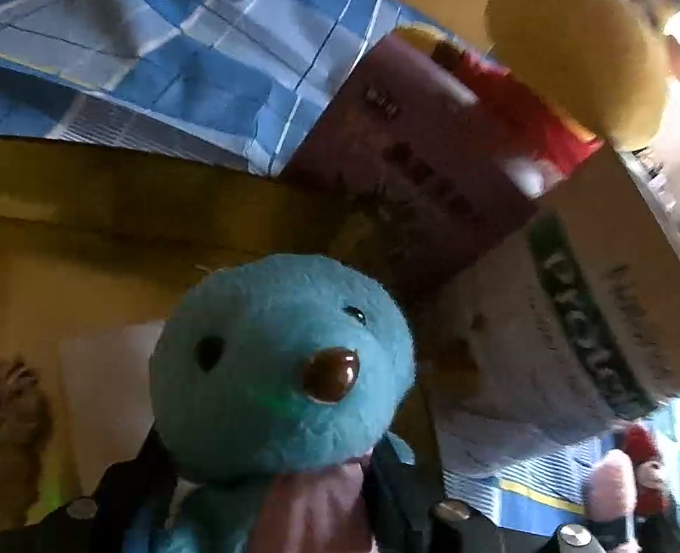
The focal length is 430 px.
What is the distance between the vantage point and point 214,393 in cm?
7.9

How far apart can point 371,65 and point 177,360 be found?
0.14 m

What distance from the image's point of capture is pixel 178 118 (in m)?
0.26

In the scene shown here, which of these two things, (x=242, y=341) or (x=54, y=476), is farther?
(x=54, y=476)

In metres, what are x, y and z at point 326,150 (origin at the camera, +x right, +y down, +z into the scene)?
(-0.005, -0.058, 0.194)

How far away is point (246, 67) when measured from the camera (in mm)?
336

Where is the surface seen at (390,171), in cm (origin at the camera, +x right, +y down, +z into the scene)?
(2.4, -4.9, 19.4)

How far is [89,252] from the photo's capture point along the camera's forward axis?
178 millimetres

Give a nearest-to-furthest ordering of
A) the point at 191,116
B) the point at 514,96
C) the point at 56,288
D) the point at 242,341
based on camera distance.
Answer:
the point at 242,341 < the point at 56,288 < the point at 514,96 < the point at 191,116

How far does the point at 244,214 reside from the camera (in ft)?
0.66

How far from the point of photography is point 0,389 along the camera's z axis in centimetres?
10.7

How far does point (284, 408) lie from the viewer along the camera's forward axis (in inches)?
3.02

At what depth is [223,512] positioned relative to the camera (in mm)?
81

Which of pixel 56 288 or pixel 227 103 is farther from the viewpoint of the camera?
pixel 227 103

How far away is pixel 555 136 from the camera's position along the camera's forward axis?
21.8cm

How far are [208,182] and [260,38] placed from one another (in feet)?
0.93

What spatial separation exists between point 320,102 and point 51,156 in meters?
0.26

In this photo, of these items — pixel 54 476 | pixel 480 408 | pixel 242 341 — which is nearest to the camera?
pixel 242 341

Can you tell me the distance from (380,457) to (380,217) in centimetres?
13.4

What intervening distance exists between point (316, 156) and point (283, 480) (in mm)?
151

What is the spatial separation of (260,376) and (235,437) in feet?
0.05

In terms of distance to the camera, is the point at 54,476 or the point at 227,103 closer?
the point at 54,476

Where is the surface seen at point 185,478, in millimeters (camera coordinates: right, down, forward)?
(-35, 47, 87)
